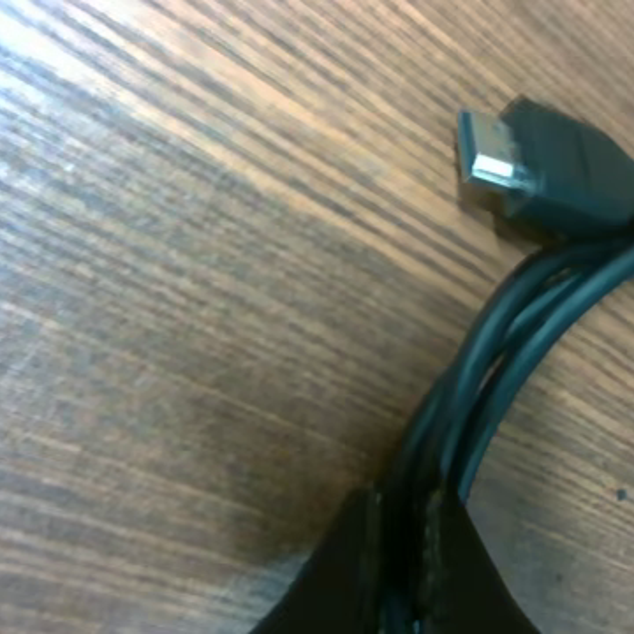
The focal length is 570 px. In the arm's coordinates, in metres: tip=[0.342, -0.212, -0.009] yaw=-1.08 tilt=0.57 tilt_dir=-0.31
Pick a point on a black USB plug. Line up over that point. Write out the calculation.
Black USB plug: at (575, 191)
Going straight down, the gripper lands at: (381, 505)
Error right in the picture ≈ 0.030 m
Error up in the picture ≈ 0.056 m
Picture right, in the arm's axes = (cos(yaw), sin(yaw)) = (cos(-1.08), sin(-1.08)) = (0.471, -0.882)
Picture up, in the arm's axes = (-sin(yaw), cos(yaw)) = (0.882, 0.471)
Move = error right × picture right + error up × picture up = 0.030 × (0.471, -0.882) + 0.056 × (0.882, 0.471) = (0.064, 0.000) m
Goal = tip + move = (0.342, -0.212) + (0.064, 0.000) = (0.406, -0.212) m
Length of the move = √(0.064² + 0.000²) = 0.064 m
Lined up already (within 0.02 m)? 0.064 ≥ 0.02, so no
